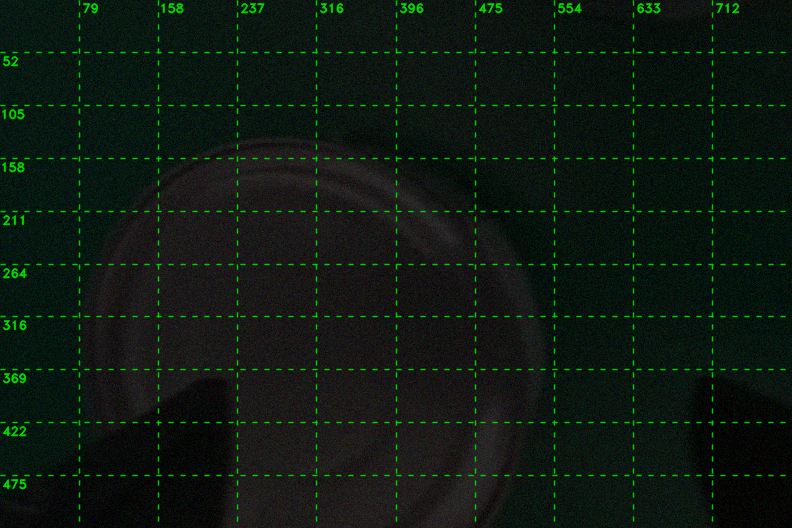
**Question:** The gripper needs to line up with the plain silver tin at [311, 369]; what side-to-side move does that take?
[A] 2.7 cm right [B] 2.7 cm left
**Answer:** [B] 2.7 cm left

